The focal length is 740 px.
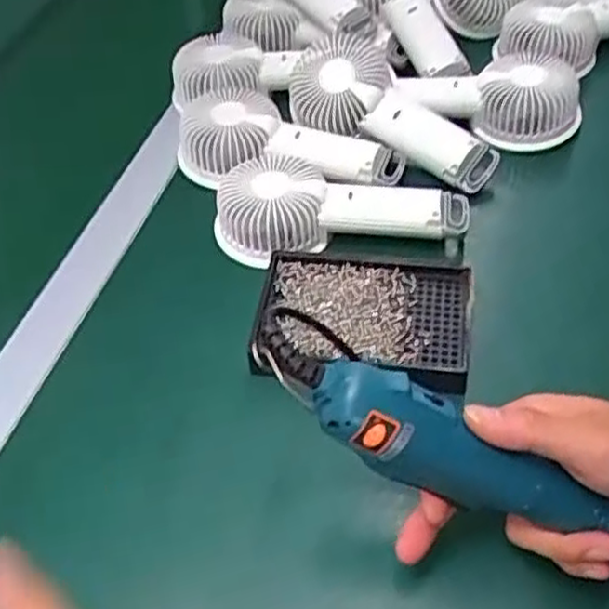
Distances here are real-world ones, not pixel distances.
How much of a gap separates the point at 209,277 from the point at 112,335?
8.0 cm

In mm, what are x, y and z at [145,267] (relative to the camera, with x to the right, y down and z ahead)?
(-117, -27, 545)

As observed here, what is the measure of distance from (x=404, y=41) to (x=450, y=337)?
0.328 metres

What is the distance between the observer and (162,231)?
0.560m

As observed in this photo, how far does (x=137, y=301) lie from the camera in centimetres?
53.3

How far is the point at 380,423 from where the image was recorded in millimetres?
320

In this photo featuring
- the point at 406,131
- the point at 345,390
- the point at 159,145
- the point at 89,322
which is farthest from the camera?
the point at 159,145

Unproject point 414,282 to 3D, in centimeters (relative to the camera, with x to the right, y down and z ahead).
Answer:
(7.4, -1.5, 49.4)

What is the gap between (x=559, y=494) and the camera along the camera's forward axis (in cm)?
34.4

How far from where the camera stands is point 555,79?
585 mm

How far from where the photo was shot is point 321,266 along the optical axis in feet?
1.657

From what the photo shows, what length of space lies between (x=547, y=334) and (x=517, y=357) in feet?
0.103

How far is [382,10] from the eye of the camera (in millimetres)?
662

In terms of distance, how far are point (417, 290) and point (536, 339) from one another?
0.357ft

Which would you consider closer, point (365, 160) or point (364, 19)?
point (365, 160)

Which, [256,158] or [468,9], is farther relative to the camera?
[468,9]

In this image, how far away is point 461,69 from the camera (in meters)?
0.643

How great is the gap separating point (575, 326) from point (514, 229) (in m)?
0.091

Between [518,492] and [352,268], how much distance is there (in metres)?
0.209

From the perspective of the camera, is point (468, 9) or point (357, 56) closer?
point (357, 56)

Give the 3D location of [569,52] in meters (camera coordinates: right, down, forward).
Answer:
(0.228, -0.217, 0.634)

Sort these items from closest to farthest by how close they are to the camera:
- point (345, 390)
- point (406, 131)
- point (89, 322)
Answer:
1. point (345, 390)
2. point (89, 322)
3. point (406, 131)

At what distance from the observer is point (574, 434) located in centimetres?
32.7
